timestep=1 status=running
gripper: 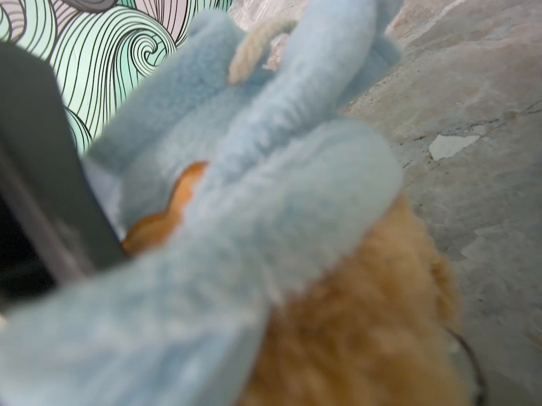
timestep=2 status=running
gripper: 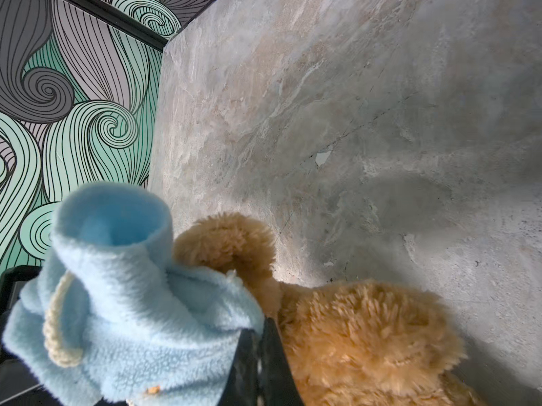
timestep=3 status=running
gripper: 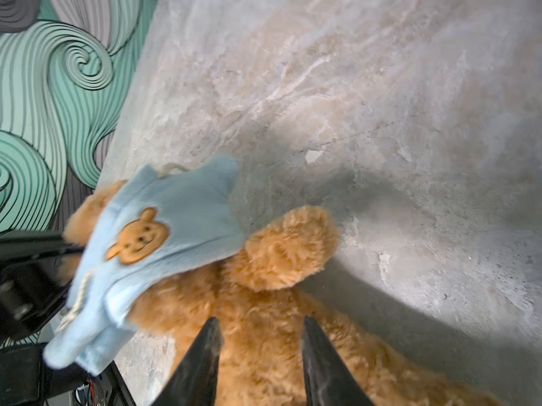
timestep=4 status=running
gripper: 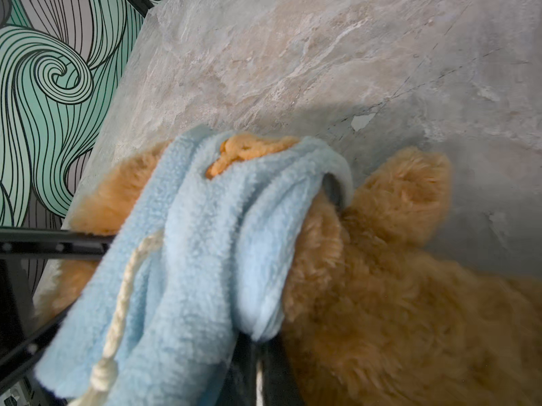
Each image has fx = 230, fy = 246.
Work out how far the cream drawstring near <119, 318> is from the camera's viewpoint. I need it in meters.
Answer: From the lens, the cream drawstring near <119, 318> is about 0.071 m away.
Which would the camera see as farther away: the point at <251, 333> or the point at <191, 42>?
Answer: Out of the point at <251, 333> and the point at <191, 42>, the one further from the camera is the point at <191, 42>.
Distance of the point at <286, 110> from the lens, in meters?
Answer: The distance from the camera to the point at <286, 110> is 0.258 m.
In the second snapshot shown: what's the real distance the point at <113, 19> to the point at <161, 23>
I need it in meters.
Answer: The direct distance between the point at <113, 19> and the point at <161, 23> works out to 0.121 m.
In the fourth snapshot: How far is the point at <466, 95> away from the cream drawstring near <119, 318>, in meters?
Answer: As the crow flies, the point at <466, 95> to the cream drawstring near <119, 318> is 0.251 m.
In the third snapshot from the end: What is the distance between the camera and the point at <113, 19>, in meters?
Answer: The point at <113, 19> has a depth from the camera of 0.572 m.
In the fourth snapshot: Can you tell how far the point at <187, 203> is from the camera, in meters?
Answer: As far as I can tell, the point at <187, 203> is 0.077 m from the camera.
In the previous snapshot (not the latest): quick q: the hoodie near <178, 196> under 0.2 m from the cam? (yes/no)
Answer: yes
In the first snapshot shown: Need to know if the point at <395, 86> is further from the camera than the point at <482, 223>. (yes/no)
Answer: yes
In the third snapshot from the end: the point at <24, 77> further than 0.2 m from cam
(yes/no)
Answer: yes
